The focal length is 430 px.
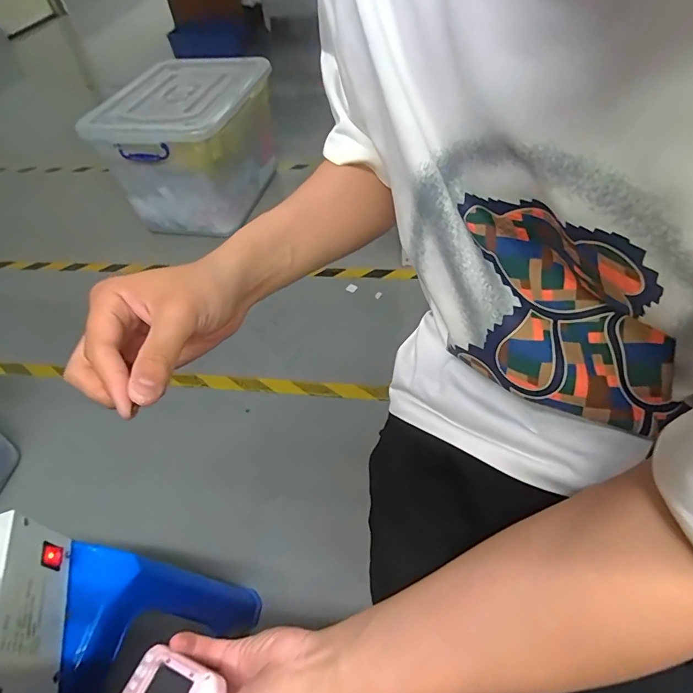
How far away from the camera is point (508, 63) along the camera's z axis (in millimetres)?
195

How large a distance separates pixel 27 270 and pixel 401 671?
75.03 inches

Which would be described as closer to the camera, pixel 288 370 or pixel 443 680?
pixel 443 680

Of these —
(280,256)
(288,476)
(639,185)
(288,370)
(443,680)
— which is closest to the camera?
(639,185)

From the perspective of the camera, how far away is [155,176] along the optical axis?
1.426 metres

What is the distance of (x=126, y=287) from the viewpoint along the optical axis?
27.6cm

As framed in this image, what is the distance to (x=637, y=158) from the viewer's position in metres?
0.168

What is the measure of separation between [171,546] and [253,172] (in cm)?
140.9

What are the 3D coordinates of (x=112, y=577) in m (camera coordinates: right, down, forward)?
(-0.272, 0.267, 0.504)

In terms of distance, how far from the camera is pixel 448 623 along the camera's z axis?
0.804ft

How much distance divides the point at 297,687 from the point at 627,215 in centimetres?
31.6

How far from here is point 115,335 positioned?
26.2 cm

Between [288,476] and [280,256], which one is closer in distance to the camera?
[280,256]

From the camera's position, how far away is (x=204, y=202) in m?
1.597

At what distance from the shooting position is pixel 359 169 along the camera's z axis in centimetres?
39.6

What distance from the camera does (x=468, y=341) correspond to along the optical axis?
303 millimetres

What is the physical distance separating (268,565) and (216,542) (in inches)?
5.36

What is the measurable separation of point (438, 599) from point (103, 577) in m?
0.430

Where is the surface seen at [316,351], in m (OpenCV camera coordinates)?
(-0.091, 0.016, 1.321)

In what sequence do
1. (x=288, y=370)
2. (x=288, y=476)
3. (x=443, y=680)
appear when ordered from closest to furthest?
1. (x=443, y=680)
2. (x=288, y=476)
3. (x=288, y=370)

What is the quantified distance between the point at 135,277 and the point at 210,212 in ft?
4.766

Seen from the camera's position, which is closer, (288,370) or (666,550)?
(666,550)

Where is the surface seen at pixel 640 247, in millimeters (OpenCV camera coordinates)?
(120, -40, 177)
